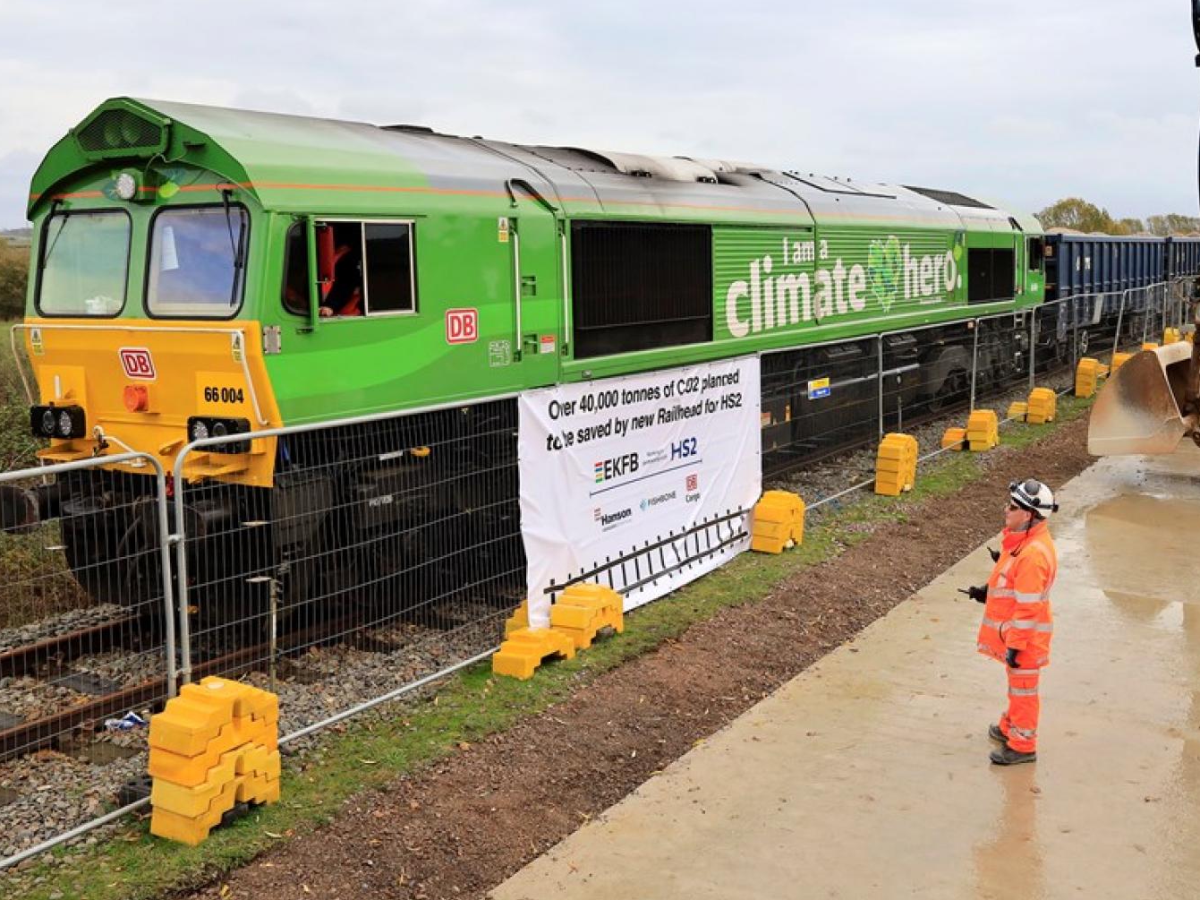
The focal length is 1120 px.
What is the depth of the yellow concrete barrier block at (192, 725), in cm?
462.1
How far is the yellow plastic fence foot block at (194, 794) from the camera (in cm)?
455.1
